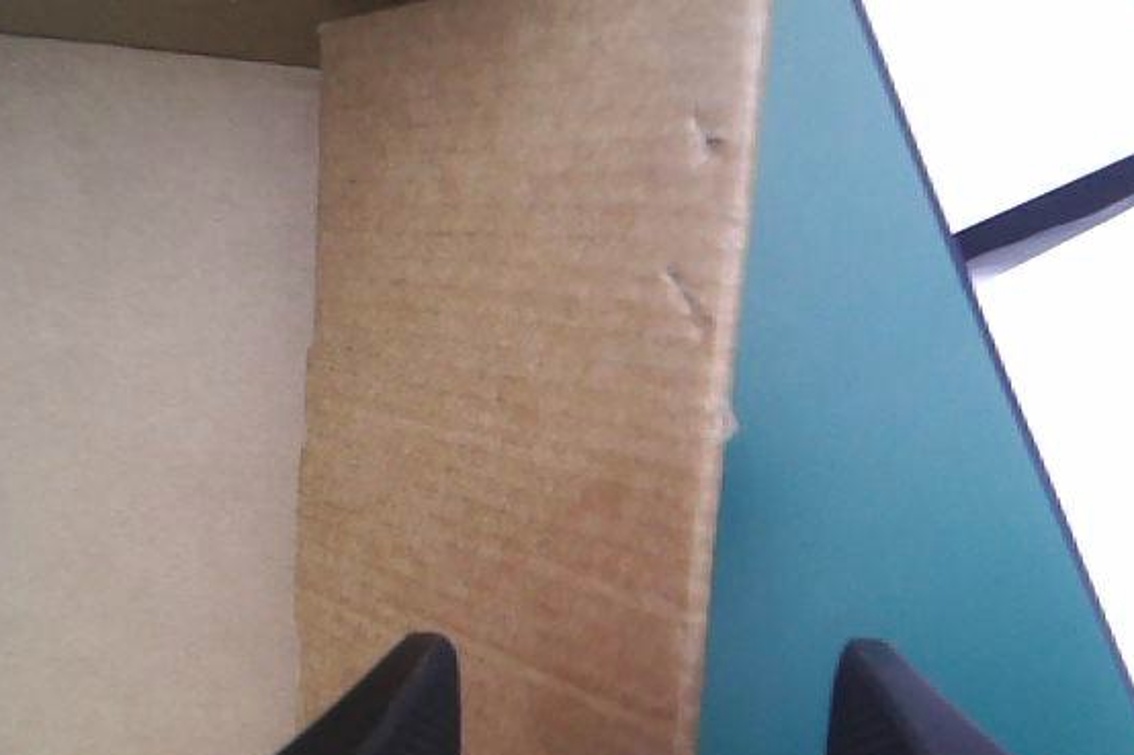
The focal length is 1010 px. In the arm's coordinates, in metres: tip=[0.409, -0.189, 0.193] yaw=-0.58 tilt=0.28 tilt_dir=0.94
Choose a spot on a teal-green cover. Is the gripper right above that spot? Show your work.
Teal-green cover: pixel (842, 408)
Going straight down, the gripper lands at: (643, 708)
Error right in the picture ≈ 0.042 m
Error up in the picture ≈ 0.035 m
Picture right, in the arm's axes = (cos(yaw), sin(yaw)) = (cos(-0.58), sin(-0.58)) = (0.836, -0.548)
Picture up, in the arm's axes = (-sin(yaw), cos(yaw)) = (0.548, 0.836)
Move = error right × picture right + error up × picture up = 0.042 × (0.836, -0.548) + 0.035 × (0.548, 0.836) = (0.054, 0.006) m
New position = tip + move = (0.409, -0.189) + (0.054, 0.006) = (0.463, -0.183) m
Length of the move = √(0.054² + 0.006²) = 0.054 m
Lined up (within 0.02 m)? 0.054 ≥ 0.02, so no
